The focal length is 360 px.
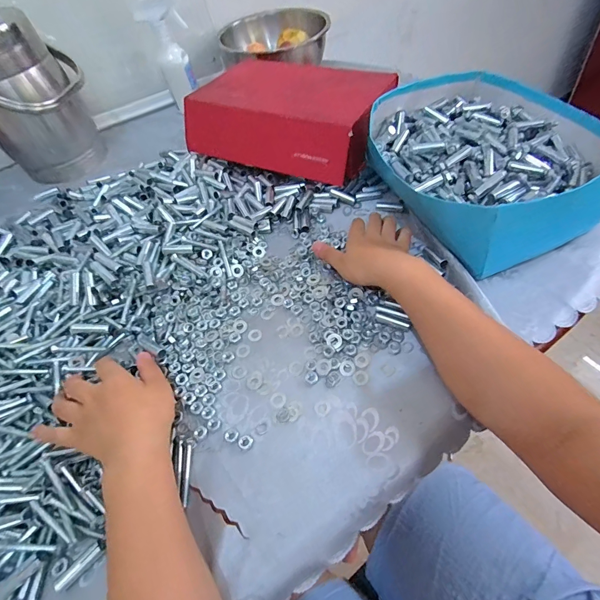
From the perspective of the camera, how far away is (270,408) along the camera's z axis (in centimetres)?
35.5

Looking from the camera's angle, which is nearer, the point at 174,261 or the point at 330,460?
the point at 330,460

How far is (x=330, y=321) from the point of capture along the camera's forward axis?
396 millimetres

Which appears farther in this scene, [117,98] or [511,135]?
[117,98]

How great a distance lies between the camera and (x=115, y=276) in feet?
1.45

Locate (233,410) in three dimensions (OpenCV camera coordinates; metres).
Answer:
(-0.066, 0.112, 0.361)

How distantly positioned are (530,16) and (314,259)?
166.5cm

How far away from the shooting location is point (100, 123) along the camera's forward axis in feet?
2.54

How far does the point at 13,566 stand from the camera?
12.07 inches

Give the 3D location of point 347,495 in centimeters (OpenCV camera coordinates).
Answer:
(4.2, 16.7, 29.6)

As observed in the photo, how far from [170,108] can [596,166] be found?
77.1cm

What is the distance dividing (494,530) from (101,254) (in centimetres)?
58.6

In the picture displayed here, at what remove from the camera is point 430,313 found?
331 millimetres

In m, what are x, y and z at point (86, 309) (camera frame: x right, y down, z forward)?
(-0.252, 0.013, 0.445)

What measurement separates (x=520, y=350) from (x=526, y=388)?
33mm

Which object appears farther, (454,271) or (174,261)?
(174,261)

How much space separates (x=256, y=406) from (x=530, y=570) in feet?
1.15

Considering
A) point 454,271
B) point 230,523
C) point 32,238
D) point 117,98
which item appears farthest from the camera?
point 117,98

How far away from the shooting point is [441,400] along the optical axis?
32.8cm

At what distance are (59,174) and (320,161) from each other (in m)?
0.49

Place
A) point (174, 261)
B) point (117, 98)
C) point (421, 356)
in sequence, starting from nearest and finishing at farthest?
1. point (421, 356)
2. point (174, 261)
3. point (117, 98)

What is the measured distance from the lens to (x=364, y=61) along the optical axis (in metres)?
1.67

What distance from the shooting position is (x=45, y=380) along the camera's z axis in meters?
0.41
